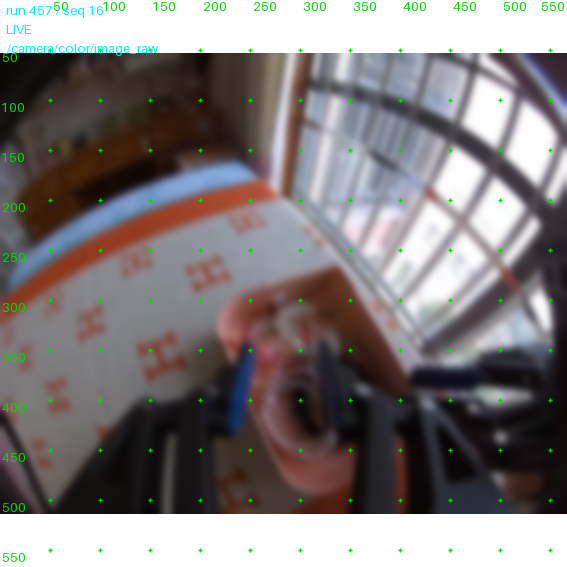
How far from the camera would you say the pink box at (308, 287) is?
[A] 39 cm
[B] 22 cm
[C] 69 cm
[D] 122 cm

B

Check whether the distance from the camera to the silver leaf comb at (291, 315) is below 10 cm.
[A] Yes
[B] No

B

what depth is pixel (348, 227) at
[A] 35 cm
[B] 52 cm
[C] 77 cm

C

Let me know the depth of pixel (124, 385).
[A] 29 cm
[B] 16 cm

B

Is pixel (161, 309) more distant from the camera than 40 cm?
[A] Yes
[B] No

B

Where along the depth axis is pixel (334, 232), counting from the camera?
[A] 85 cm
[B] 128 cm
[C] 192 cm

A

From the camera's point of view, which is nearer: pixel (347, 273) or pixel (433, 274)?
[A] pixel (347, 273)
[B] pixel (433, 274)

A

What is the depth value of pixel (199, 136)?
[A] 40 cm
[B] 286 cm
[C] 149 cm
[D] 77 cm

D

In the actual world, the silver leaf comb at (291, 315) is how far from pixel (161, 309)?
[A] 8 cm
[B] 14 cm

B

